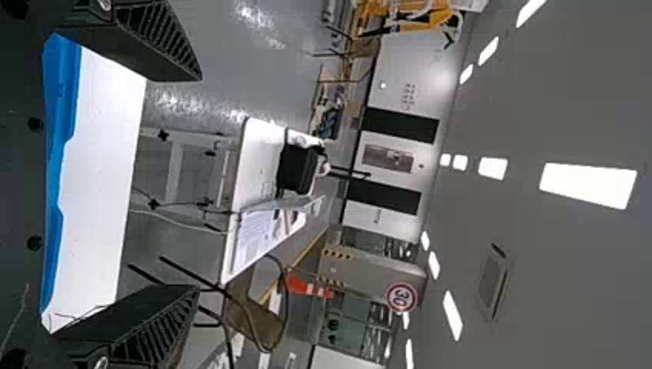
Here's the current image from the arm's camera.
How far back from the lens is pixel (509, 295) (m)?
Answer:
about 3.49 m
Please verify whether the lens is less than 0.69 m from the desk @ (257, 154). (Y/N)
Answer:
N
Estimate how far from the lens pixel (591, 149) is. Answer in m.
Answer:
about 2.65 m
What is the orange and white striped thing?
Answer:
It looks like a traffic cone.
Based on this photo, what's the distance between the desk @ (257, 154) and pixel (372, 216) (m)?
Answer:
about 9.28 m
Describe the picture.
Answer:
A sideways view of a large indoor workshop or lab shows a white table with a black bag and papers on it, a grey floor, bright ceiling lights, and black ridged gripper fingers at the left edge.
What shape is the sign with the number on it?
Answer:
Round
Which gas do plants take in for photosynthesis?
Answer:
Carbon dioxide
